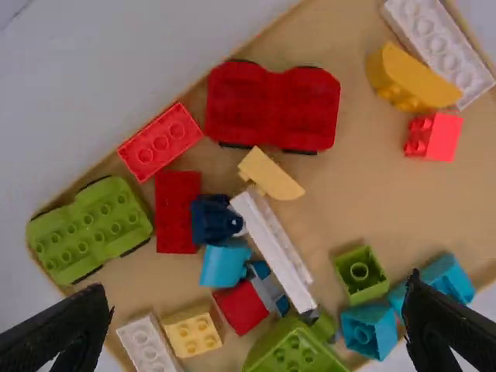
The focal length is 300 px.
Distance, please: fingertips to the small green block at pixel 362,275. approx. 166mm
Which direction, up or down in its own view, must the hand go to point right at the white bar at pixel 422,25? up
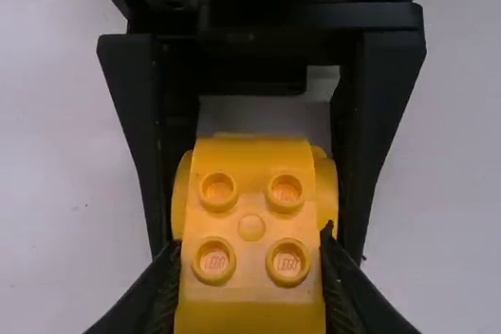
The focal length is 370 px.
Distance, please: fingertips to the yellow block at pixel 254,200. approx. 16mm
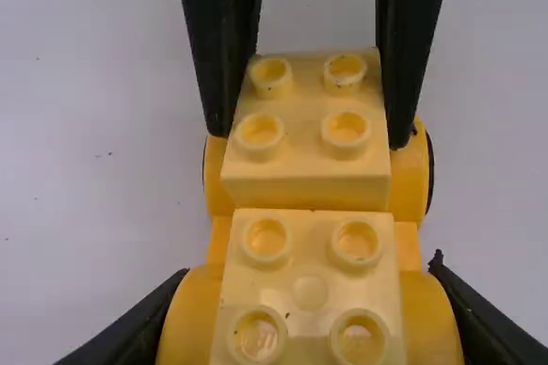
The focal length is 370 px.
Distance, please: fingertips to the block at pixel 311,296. approx. 32mm
